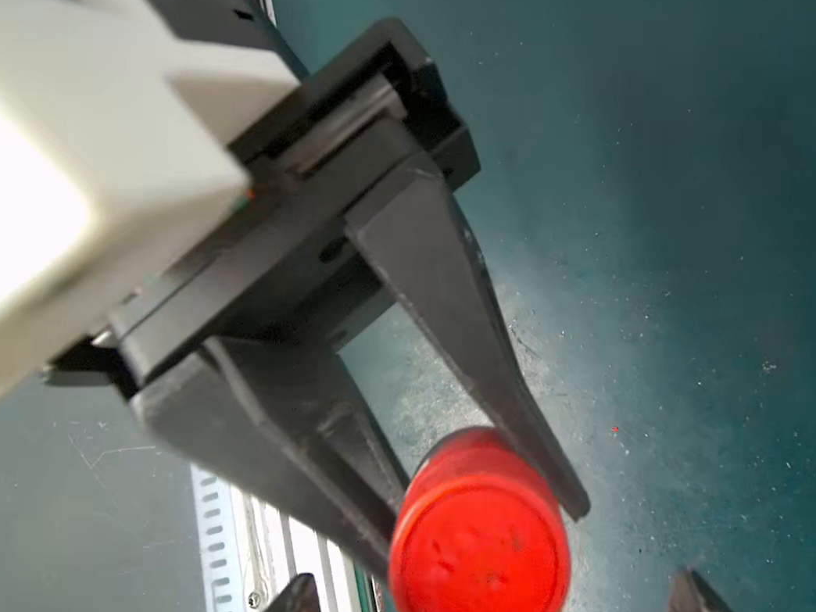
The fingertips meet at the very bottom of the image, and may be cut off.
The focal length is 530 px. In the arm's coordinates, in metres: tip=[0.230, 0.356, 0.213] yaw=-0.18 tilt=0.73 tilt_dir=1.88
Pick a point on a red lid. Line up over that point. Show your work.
Red lid: at (477, 568)
Spot straight below the gripper: (484, 603)
Error right in the image ≈ 0.003 m
Error up in the image ≈ 0.009 m
Image right, in the arm's axes = (cos(yaw), sin(yaw)) = (cos(-0.18), sin(-0.18)) = (0.984, -0.179)
Image up, in the arm's axes = (-sin(yaw), cos(yaw)) = (0.179, 0.984)
Move = error right × image right + error up × image up = 0.003 × (0.984, -0.179) + 0.009 × (0.179, 0.984) = (0.005, 0.008) m
Target = tip + move = (0.230, 0.356) + (0.005, 0.008) = (0.235, 0.364) m
Distance to move = √(0.005² + 0.008²) = 0.009 m
Lined up before the move (within 0.02 m)? 0.009 < 0.02, so yes
